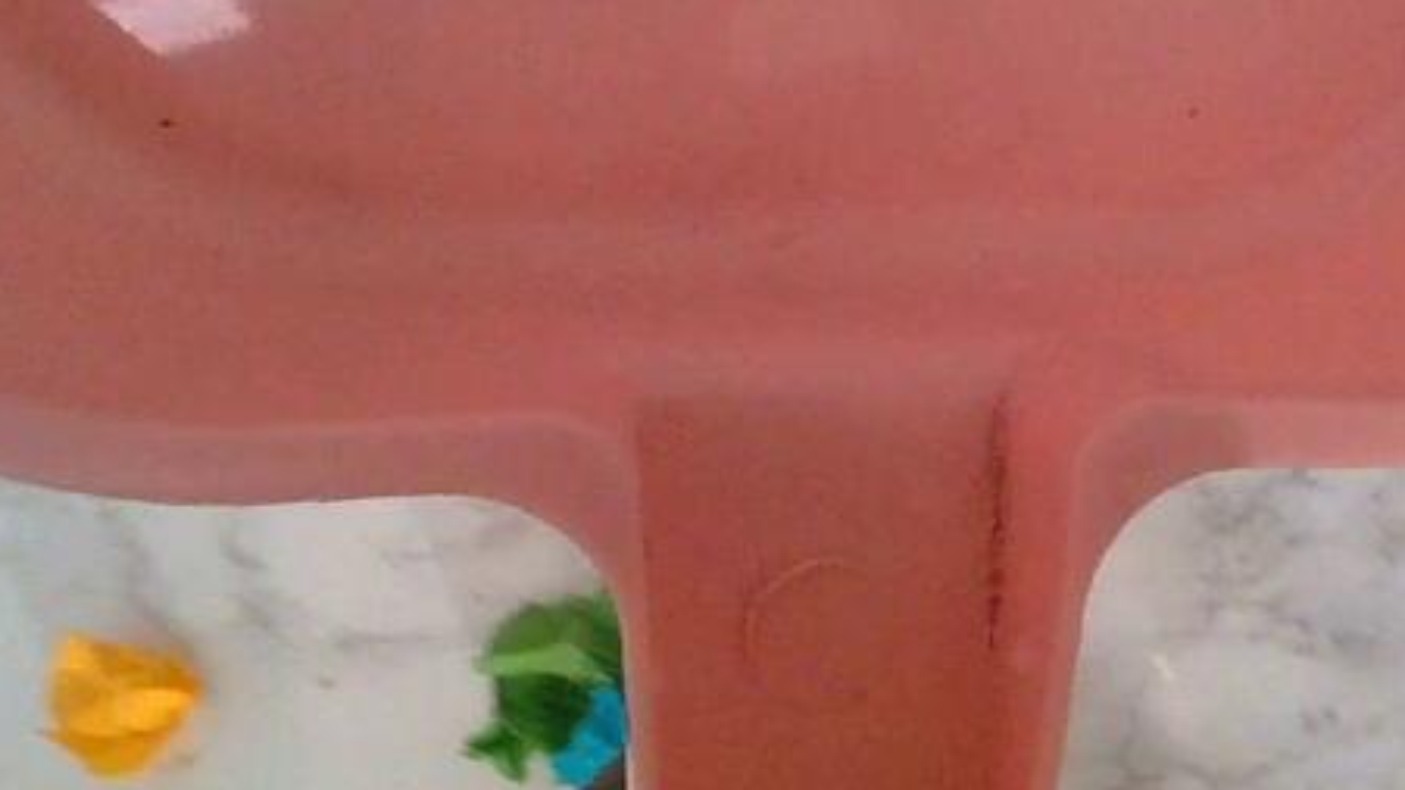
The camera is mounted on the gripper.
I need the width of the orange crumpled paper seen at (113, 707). 0.041 meters.
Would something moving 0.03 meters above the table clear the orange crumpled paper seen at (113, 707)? Yes.
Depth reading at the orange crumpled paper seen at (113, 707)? 0.361 meters.
